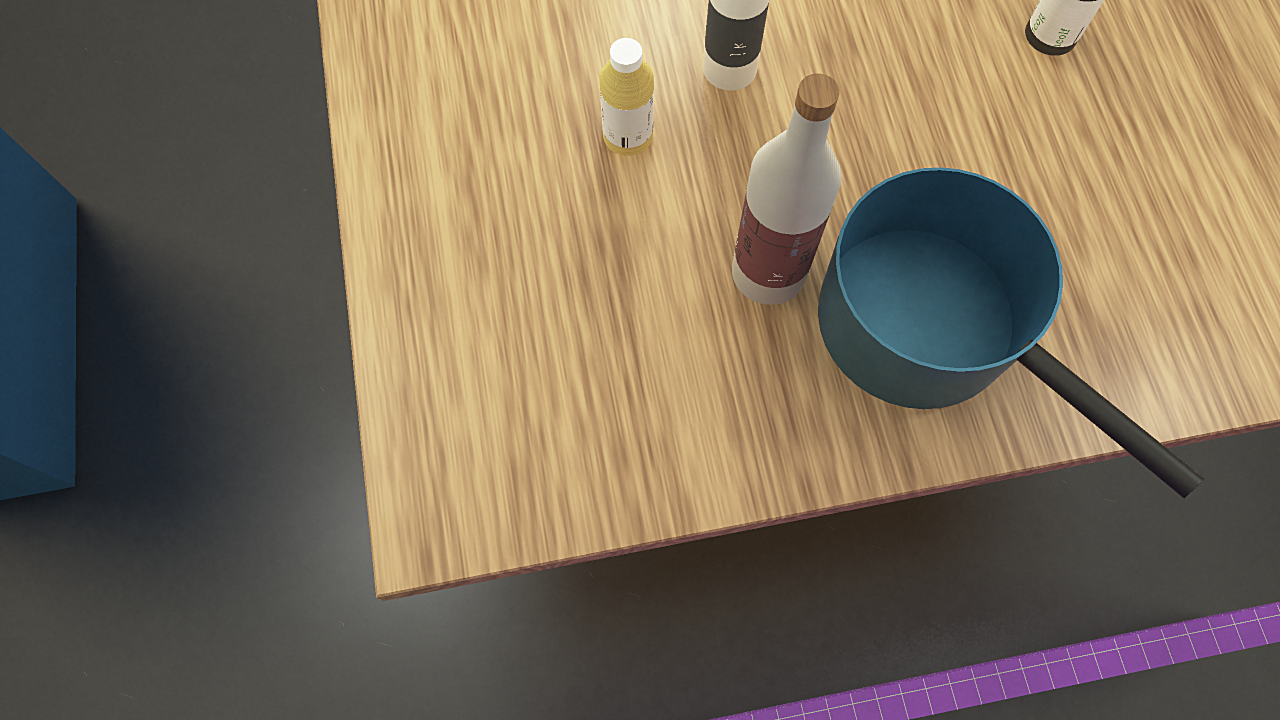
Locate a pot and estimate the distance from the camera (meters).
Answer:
(957, 302), 0.988 meters

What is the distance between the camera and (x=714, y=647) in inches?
58.25

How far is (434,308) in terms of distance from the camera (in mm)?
991

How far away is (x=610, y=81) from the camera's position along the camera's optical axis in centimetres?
95.5

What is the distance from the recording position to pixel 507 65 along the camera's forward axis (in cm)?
109.3

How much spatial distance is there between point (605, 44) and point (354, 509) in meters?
0.843

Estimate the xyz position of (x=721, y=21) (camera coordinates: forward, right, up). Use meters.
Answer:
(0.984, 0.081, 0.336)

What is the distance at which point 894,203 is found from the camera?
37.77 inches

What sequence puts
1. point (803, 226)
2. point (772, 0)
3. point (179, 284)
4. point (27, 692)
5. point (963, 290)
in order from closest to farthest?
point (803, 226) → point (963, 290) → point (772, 0) → point (27, 692) → point (179, 284)

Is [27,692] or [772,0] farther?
[27,692]

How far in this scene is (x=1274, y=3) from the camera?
44.11 inches

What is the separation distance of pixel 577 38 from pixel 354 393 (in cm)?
77.0

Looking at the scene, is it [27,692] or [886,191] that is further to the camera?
[27,692]

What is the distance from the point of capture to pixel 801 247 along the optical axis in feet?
2.883

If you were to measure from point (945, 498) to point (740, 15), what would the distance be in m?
0.894

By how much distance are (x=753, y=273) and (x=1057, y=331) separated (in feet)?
1.024

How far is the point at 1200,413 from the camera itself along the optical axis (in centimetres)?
95.1

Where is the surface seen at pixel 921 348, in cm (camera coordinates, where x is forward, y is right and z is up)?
(97.1, 27.5, 1.1)
